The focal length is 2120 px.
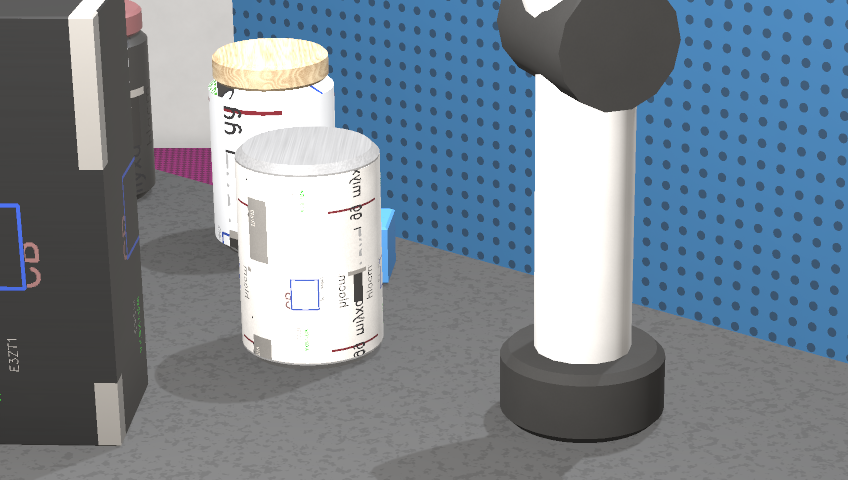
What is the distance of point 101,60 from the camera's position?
0.95 metres

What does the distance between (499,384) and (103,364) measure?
203 mm

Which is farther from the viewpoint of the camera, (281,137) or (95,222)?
(281,137)

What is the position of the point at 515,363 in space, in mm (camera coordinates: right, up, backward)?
(43, -59, -1005)

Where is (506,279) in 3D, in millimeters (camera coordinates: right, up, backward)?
(47, -22, -1202)

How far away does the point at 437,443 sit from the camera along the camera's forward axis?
1.00 meters

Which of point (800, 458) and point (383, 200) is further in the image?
point (383, 200)

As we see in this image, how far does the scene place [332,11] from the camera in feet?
5.16

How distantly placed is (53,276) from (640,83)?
28.2cm

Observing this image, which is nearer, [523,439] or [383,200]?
[523,439]

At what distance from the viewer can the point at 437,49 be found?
4.967ft

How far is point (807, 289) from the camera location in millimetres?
1362

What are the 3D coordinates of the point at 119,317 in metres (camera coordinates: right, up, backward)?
(-0.143, -0.036, -0.995)

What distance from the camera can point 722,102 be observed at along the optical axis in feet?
4.48

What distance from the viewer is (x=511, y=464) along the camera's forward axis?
0.98 metres

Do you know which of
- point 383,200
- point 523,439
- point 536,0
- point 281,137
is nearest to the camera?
point 536,0

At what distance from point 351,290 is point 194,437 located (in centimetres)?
11.8

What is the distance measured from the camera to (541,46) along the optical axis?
944mm

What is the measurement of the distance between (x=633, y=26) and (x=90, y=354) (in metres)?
0.29

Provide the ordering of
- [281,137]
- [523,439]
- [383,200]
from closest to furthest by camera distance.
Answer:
[523,439] → [281,137] → [383,200]

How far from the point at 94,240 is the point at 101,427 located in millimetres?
94

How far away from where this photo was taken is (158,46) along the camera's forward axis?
14.548 feet

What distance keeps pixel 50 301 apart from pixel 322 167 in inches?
6.09
